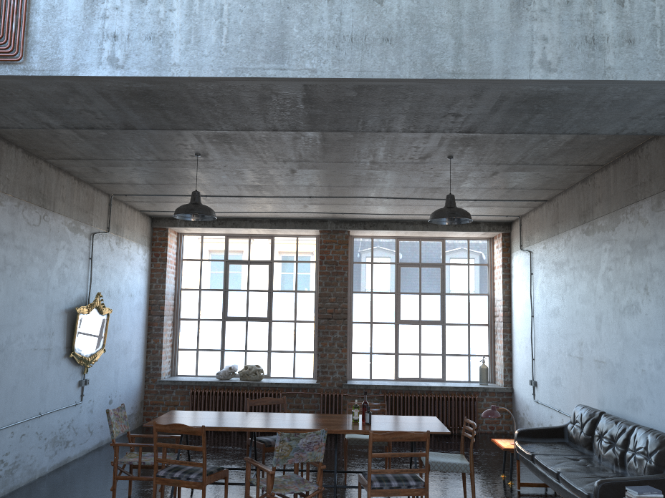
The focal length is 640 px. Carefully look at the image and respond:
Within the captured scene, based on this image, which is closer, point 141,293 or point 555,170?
point 555,170

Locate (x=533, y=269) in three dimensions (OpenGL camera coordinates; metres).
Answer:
(3.31, -0.34, -10.48)

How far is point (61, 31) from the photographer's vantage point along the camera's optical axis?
152 inches

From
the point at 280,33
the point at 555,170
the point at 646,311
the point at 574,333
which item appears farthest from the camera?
the point at 574,333

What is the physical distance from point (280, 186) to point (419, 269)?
4.59m

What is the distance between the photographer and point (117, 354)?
34.3 ft

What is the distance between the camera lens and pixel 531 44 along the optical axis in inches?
149

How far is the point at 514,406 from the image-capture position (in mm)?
11561

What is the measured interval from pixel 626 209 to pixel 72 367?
7317 millimetres

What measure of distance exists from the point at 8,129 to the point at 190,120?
3044 millimetres

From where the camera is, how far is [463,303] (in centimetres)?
1269

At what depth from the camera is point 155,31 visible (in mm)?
3847

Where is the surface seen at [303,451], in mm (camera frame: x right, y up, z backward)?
(-260, -1812, -5697)

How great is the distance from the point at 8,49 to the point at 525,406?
31.4 feet

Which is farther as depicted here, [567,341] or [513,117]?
[567,341]

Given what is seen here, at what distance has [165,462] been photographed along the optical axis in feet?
19.9

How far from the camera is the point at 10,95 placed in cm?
419

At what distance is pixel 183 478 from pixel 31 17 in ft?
13.7

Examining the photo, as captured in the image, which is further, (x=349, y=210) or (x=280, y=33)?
(x=349, y=210)

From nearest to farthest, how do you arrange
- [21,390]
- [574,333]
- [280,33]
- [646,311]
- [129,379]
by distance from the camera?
[280,33]
[646,311]
[21,390]
[574,333]
[129,379]

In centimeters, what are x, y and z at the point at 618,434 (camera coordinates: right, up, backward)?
(282, -184, -631)

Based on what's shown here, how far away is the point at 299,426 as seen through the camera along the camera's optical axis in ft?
21.4

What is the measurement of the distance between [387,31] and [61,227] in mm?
6032
